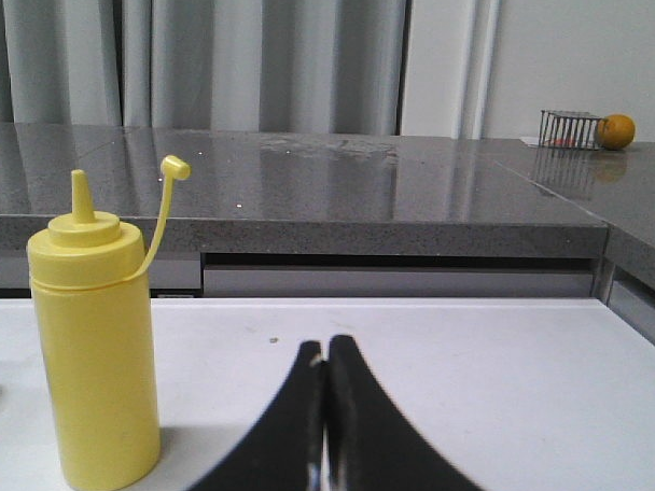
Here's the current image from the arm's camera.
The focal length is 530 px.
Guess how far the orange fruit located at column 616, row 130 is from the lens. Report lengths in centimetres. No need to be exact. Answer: 103 cm from the camera.
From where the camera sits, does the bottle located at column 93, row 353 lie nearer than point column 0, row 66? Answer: Yes.
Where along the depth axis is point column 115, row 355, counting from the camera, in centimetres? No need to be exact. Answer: Somewhere near 31 cm.
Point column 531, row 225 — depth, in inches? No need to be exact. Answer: Looks like 23 in.
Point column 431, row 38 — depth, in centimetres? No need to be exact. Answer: 110 cm from the camera.
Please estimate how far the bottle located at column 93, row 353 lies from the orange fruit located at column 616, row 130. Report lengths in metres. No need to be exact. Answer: It comes to 1.05 m.
